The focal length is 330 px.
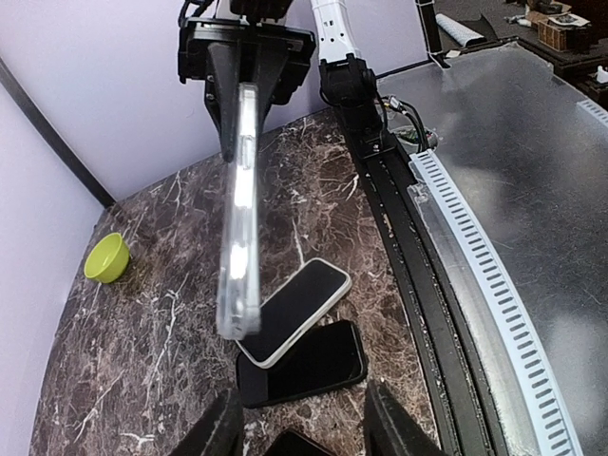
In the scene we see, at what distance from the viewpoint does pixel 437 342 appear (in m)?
0.303

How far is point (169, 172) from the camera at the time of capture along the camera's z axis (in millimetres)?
886

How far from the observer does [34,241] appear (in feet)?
2.031

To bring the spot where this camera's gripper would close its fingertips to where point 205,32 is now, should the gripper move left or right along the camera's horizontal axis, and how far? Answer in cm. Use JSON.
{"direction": "left", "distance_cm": 6.4}

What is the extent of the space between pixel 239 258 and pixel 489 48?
2.822 feet

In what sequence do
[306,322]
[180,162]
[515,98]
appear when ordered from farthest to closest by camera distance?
1. [180,162]
2. [515,98]
3. [306,322]

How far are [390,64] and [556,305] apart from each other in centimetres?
65.8

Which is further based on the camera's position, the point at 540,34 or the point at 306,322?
the point at 540,34

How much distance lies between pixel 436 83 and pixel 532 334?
55.8 cm

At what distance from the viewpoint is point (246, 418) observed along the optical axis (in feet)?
1.062

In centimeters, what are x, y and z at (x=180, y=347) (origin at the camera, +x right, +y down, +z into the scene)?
(-16.4, 16.8, 42.5)

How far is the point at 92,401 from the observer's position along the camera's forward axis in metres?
0.410

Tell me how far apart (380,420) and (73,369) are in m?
0.631

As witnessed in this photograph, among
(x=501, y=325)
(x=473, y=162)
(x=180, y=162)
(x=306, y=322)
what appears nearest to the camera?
(x=501, y=325)

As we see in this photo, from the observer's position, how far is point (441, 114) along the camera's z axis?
0.537m

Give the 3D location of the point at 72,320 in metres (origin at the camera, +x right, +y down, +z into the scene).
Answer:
(-0.479, 0.196, 0.567)

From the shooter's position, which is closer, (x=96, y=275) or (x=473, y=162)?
(x=473, y=162)

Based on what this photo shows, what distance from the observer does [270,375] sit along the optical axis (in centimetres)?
33.7

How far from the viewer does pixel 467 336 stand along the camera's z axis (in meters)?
0.291

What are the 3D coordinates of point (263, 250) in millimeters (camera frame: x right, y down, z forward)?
(-49, 31, 487)

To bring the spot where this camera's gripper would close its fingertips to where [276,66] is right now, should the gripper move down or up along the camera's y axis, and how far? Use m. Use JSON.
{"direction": "up", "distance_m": 0.164}

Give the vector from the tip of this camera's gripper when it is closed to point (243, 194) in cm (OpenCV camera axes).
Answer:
(-2.9, -7.2, 7.1)

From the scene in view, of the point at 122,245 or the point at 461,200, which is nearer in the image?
the point at 461,200

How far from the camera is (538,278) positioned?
0.291 meters

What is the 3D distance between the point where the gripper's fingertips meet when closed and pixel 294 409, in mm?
261

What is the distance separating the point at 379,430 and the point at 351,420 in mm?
252

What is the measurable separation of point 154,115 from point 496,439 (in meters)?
0.907
